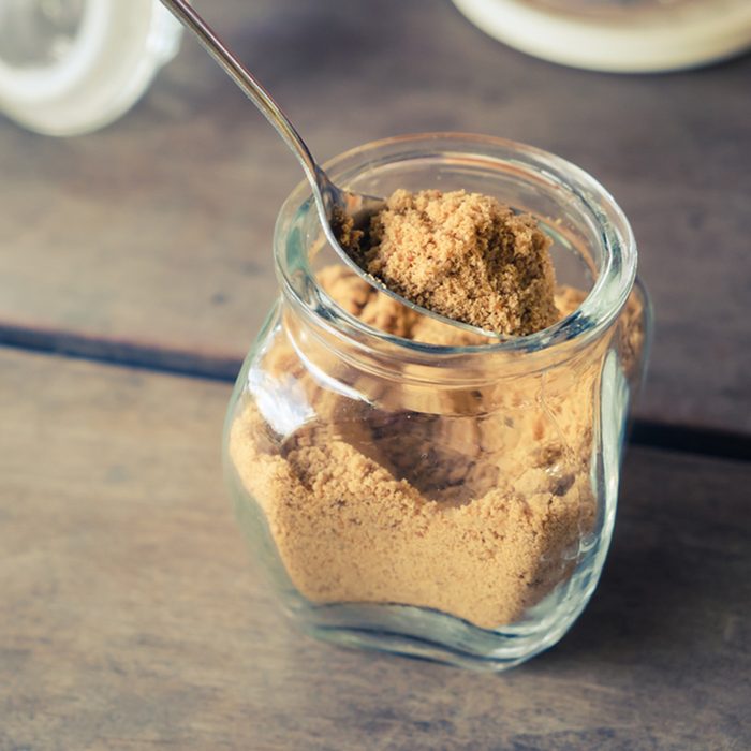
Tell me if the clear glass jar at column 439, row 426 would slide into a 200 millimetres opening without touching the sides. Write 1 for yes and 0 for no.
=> 1
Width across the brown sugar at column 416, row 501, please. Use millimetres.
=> about 68 millimetres
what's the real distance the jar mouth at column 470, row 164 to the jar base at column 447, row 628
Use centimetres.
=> about 9.2 centimetres
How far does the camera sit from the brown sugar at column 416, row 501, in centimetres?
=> about 27.7 centimetres
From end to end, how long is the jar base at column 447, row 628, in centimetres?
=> about 5.6 centimetres
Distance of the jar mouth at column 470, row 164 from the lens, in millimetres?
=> about 299 millimetres
